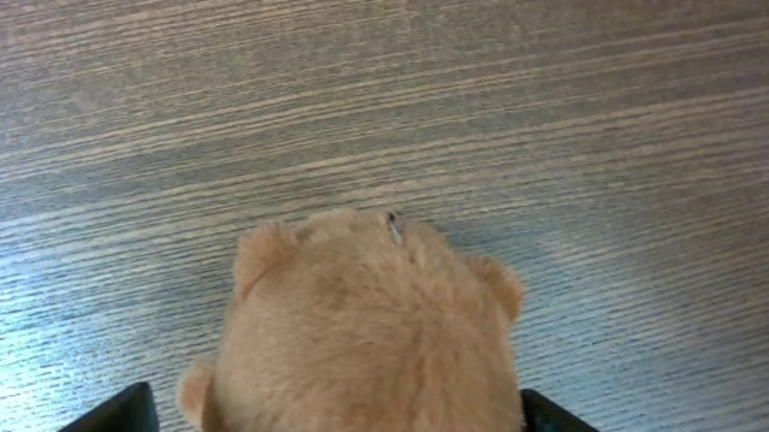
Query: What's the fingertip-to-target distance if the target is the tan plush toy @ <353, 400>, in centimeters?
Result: 2 centimeters
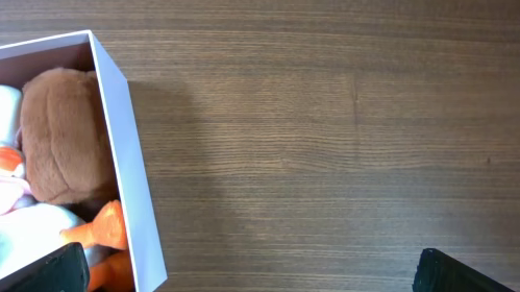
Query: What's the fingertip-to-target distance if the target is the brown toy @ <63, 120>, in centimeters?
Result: 20 centimeters
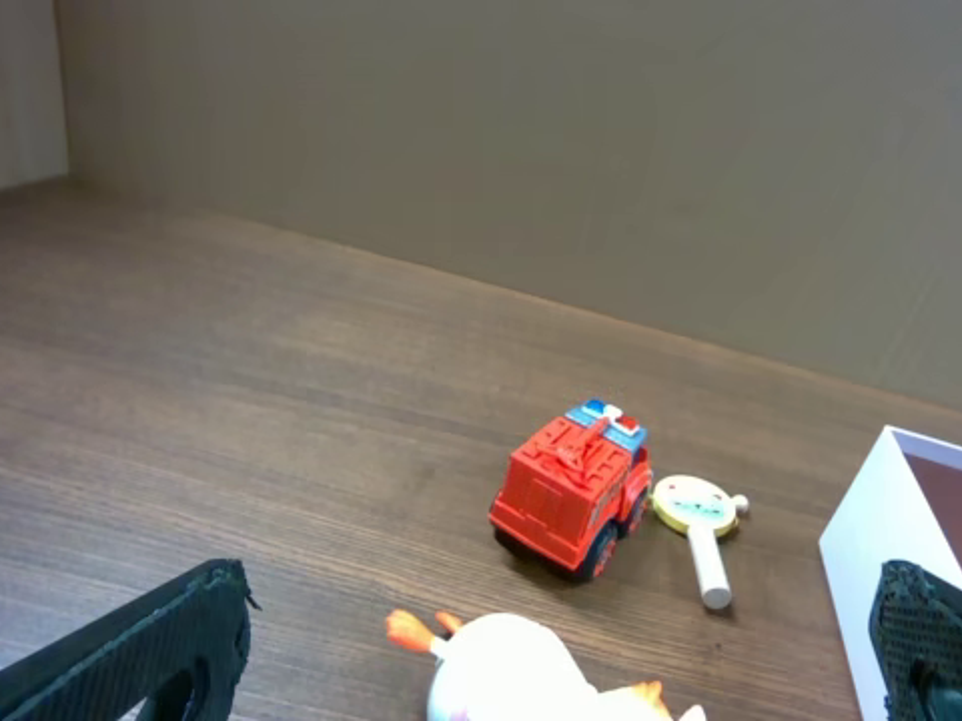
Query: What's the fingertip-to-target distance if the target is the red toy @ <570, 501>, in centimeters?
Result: 20 centimeters
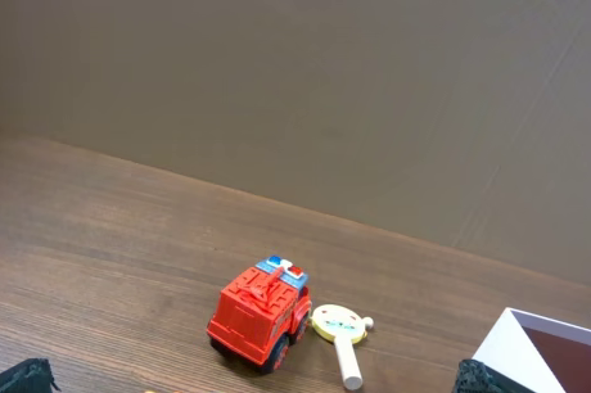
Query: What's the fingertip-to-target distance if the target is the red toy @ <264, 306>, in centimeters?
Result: 20 centimeters
